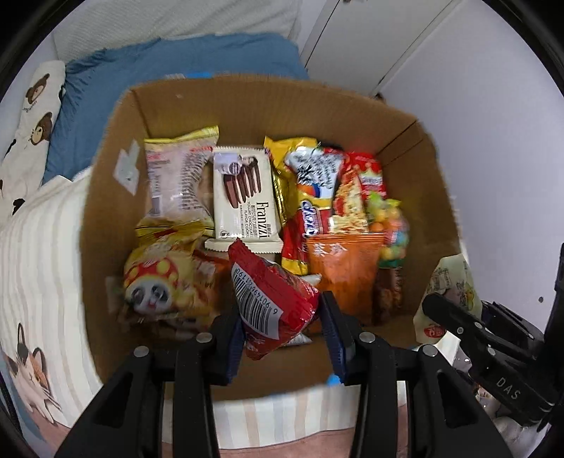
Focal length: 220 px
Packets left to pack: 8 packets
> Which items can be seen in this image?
The image shows a cardboard box, assorted snack packets, black gripper fingers, a second black robotic device and patterned fabric.
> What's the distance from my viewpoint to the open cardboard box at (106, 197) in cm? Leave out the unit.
11.8
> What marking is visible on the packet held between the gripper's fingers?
A barcode with black lines on a white background is visible on the packet.
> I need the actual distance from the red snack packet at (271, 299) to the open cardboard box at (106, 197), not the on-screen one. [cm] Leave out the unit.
14.2
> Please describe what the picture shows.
A black gripper holds a red packet above an open cardboard box containing assorted snacks, while another black robotic device is visible at the right.
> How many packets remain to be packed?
8 packets
